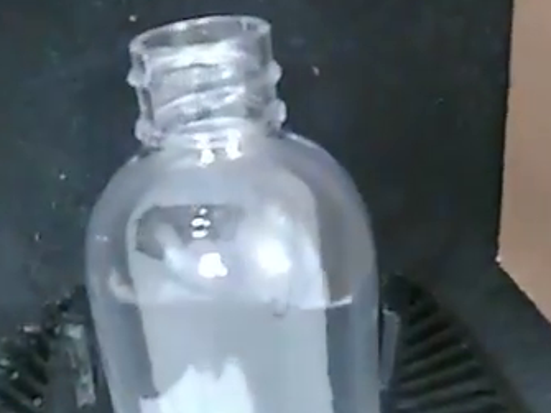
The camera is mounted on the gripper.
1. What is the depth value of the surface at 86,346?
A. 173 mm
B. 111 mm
B
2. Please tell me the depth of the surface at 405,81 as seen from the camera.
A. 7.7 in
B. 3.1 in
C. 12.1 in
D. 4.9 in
D
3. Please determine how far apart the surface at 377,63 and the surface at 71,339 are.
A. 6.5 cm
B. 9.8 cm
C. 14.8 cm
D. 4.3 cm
A
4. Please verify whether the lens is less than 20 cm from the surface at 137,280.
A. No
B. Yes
B
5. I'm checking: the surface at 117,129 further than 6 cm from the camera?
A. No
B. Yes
B
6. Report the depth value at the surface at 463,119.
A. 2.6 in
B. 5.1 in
B
